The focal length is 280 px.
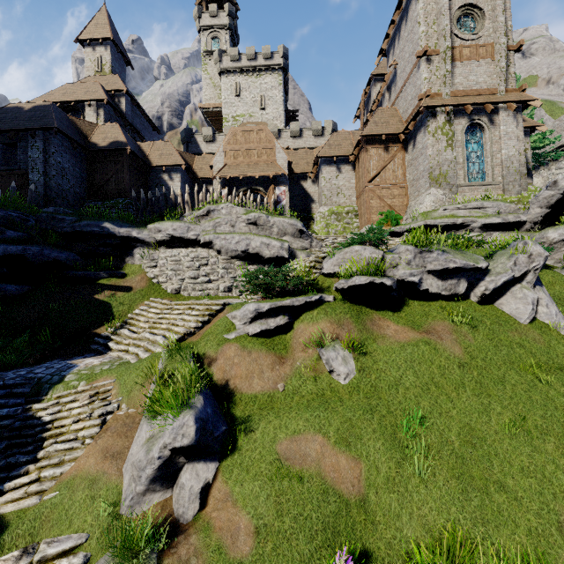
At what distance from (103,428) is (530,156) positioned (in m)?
29.3

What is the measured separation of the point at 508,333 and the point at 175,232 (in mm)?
15082

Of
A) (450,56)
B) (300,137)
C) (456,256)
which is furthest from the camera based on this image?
(300,137)

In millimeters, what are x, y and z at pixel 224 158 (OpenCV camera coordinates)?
(-4944, -10606, 24156)

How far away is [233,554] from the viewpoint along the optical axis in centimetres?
495

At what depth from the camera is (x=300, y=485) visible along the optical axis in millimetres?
5793

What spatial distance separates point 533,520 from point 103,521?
26.1 ft

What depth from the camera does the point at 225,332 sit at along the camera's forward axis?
30.4 feet

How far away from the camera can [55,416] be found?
7.41 m

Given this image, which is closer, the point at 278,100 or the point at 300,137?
the point at 300,137

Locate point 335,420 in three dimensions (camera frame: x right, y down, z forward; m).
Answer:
(1.27, 3.31, 6.72)

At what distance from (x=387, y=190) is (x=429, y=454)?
18606 mm

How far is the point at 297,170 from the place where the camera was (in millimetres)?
26672

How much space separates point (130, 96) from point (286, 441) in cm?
3462

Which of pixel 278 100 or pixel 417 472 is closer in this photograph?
pixel 417 472

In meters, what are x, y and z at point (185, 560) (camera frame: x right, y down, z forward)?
(-1.67, 4.81, 4.87)

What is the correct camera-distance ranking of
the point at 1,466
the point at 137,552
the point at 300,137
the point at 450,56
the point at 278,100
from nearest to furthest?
the point at 137,552, the point at 1,466, the point at 450,56, the point at 300,137, the point at 278,100

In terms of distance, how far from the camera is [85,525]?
17.6 feet

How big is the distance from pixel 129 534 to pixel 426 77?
24941mm

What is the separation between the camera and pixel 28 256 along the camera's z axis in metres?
12.5

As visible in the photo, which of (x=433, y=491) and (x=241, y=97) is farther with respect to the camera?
(x=241, y=97)

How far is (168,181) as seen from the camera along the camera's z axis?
24250 mm

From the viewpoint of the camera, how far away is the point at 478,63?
1788 cm
